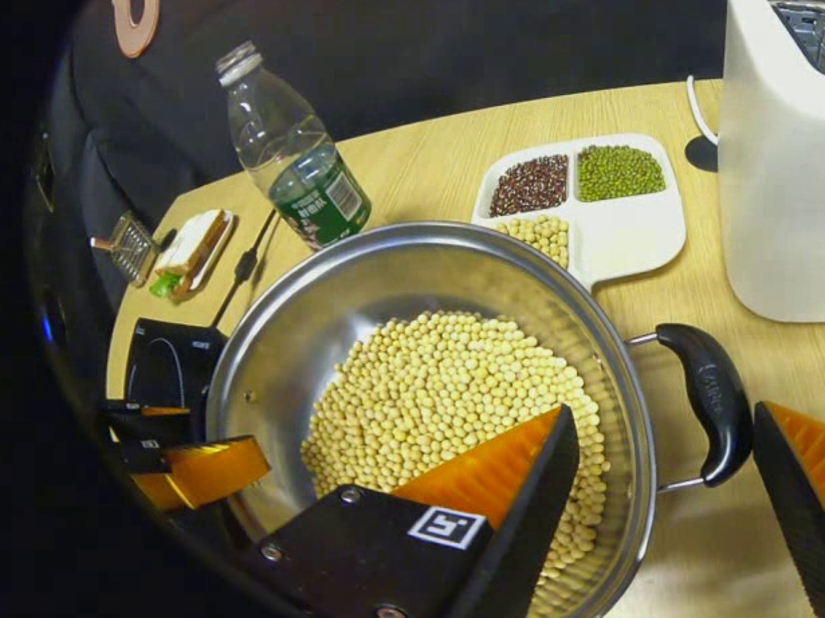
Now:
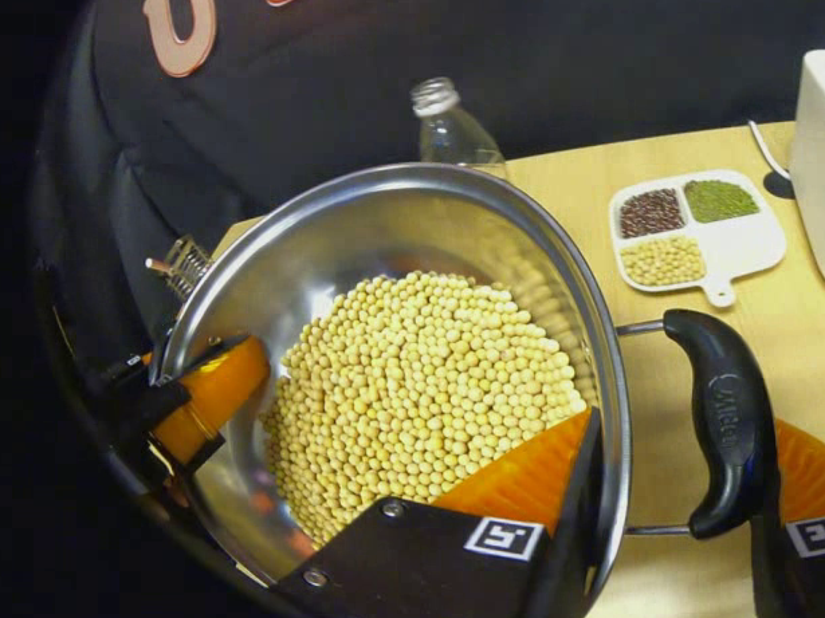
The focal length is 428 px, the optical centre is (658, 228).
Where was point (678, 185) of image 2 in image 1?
[572, 151]
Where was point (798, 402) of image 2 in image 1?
hidden
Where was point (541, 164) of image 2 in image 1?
[440, 127]
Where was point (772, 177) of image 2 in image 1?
[697, 143]
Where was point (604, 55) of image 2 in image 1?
[518, 6]
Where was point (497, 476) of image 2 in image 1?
on the gripper
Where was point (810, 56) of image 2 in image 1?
out of view
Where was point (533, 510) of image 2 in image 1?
on the gripper
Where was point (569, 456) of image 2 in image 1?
on the gripper
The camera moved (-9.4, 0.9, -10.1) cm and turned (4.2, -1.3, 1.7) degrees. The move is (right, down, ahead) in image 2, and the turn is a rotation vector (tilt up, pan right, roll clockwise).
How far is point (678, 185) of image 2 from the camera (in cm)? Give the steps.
In image 1: (572, 151)
Lens distortion: too large to triangulate
Depth ≈ 48.6 cm
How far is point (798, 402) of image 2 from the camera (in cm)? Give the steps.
In image 1: hidden, so can't triangulate
Depth ≈ 27.6 cm
